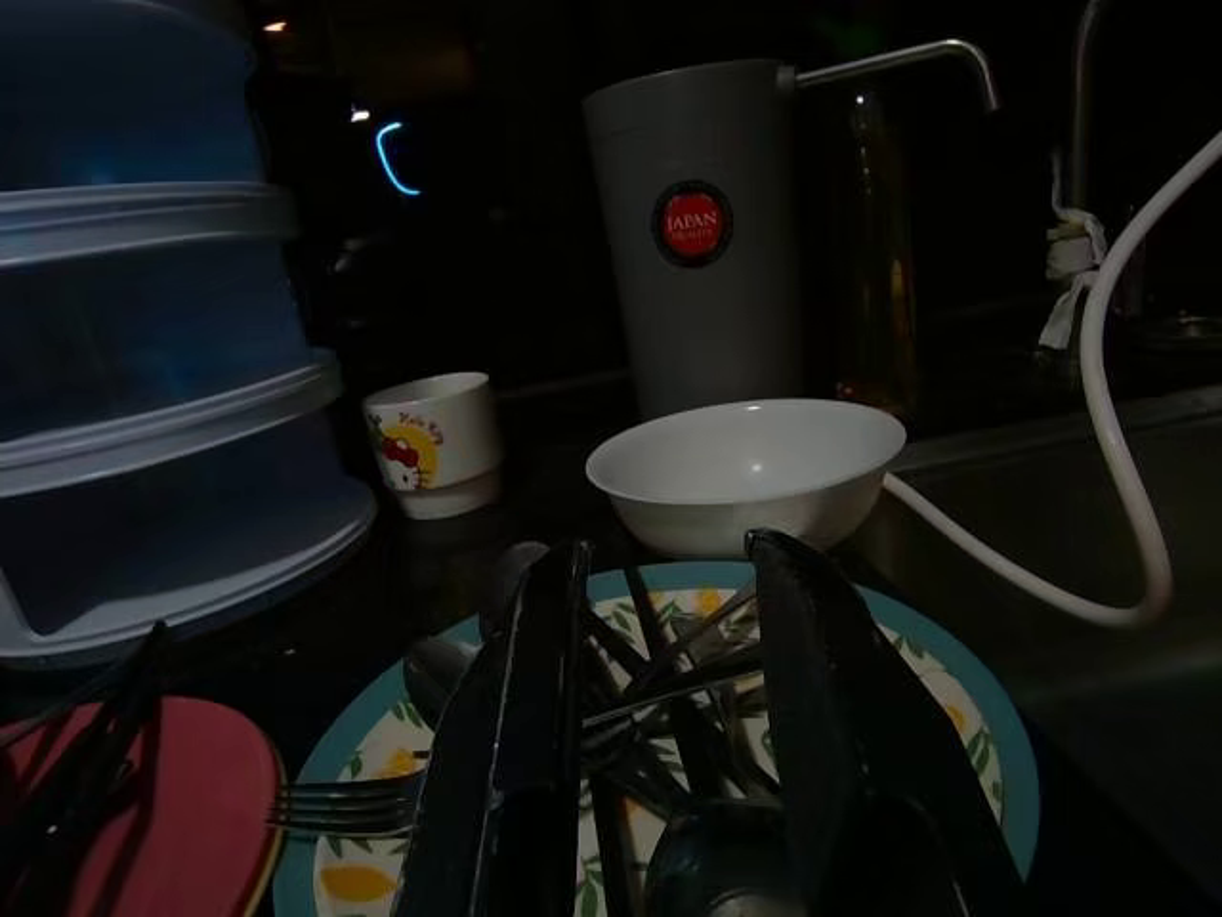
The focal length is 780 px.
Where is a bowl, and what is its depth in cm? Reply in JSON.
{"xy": [795, 467], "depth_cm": 42.9}
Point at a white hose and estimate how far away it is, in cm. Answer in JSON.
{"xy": [1156, 564], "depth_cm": 37.7}
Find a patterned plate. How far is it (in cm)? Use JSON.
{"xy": [329, 877], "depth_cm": 20.1}
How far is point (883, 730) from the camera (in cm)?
6.9
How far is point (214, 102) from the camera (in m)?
0.479
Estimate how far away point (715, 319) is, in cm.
47.0
